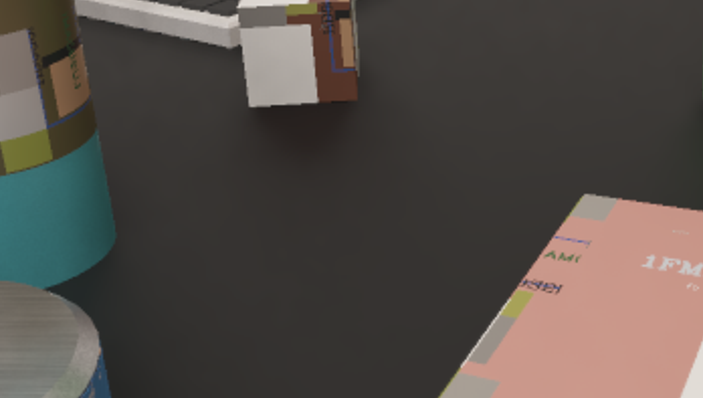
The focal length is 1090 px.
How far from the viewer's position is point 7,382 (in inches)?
9.71

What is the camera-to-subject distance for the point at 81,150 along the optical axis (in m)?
0.350

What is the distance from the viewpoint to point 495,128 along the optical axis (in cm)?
43.6

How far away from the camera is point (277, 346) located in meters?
0.312
